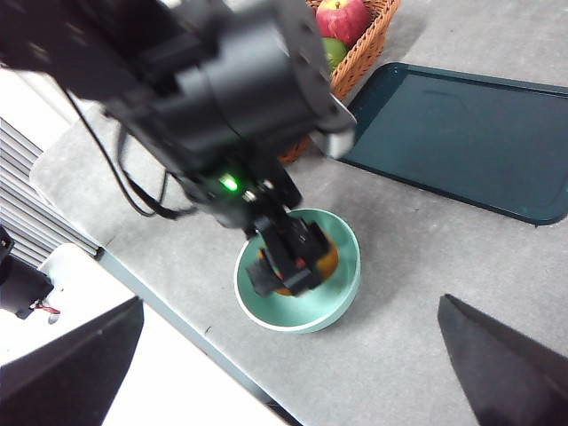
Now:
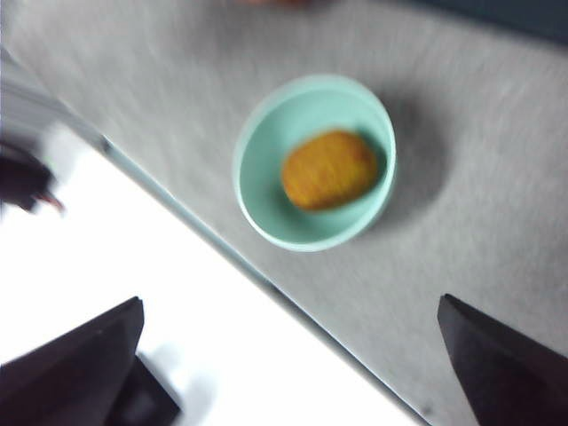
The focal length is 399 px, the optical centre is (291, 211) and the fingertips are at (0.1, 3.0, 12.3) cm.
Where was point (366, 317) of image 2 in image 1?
[335, 404]
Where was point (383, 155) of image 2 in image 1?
[351, 264]
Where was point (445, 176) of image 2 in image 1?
[396, 286]
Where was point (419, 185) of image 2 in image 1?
[376, 292]
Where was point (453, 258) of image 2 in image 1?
[404, 350]
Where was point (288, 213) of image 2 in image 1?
[268, 298]
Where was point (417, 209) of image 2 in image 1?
[376, 310]
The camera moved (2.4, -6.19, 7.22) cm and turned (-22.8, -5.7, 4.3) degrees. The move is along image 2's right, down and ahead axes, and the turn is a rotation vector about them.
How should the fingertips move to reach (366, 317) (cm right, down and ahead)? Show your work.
Same point in image 1: (335, 404)
Lens distortion: small
Corrected for the turn = (335, 404) rotated by (22.8, 5.7, -4.3) degrees = (377, 229)
Shift in y = 229 - 317 = -88 px
Pixels from centre = 229 - 211 = 18 px
Depth = (focal length * move down - pixels from centre * move ahead) / shift = (399 * (-6.19) - 18 * 7.22) / (-88) = (-2469.81 - 129.96) / (-88) = -2599.77 / (-88) = 29.5 cm
Right of the camera = (x - centre x) * depth / focal length = (366 - 291) * 29.5 / 399 = 5.5 cm
Down from the camera = (y - centre y) * depth / focal length = (317 - 211) * 29.5 / 399 = 7.8 cm
From the fingertips = (right, down, depth) - fingertips = (5.5, 7.8, 29.5) - (0.1, 3.0, 12.3) = (5.4, 4.8, 17.2) cm
Is that point where the fingertips would close? no
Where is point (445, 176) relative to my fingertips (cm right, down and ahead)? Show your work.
Same point in image 1: (396, 286)
Lens distortion: small
Corrected for the turn = (396, 286) rotated by (22.8, 5.7, -4.3) degrees = (441, 115)
Shift in y = 115 - 176 = -61 px
Pixels from centre = 115 - 211 = -96 px
Depth = (focal length * move down - pixels from centre * move ahead) / shift = (399 * (-6.19) - (-96) * 7.22) / (-61) = (-2469.81 - (-693.12)) / (-61) = -1776.69 / (-61) = 29.1 cm
Right of the camera = (x - centre x) * depth / focal length = (445 - 291) * 29.1 / 399 = 11.2 cm
Down from the camera = (y - centre y) * depth / focal length = (176 - 211) * 29.1 / 399 = -2.6 cm
From the fingertips = (right, down, depth) - fingertips = (11.2, -2.6, 29.1) - (0.1, 3.0, 12.3) = (11.1, -5.6, 16.8) cm
Is that point where the fingertips would close? no
